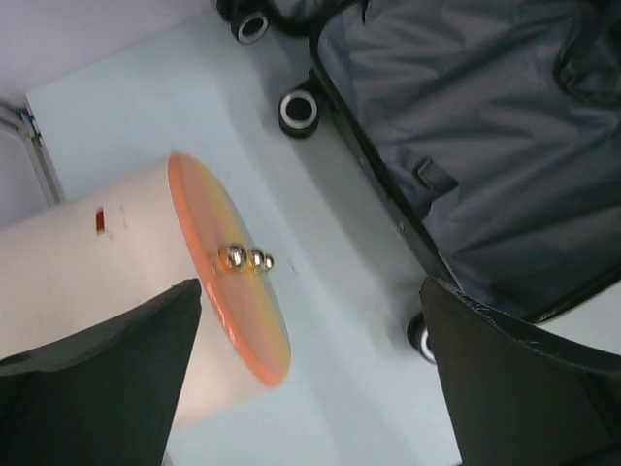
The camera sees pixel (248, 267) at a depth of 358 millimeters.
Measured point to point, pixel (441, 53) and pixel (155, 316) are 542 millimeters apart.
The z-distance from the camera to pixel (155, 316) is 109 millimeters.
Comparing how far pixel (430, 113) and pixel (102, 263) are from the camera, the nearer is pixel (102, 263).
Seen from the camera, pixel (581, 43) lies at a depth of 495 millimeters.
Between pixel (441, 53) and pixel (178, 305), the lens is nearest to pixel (178, 305).
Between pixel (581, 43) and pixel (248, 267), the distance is 520 millimeters.
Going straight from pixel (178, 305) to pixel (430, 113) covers 466 millimeters.
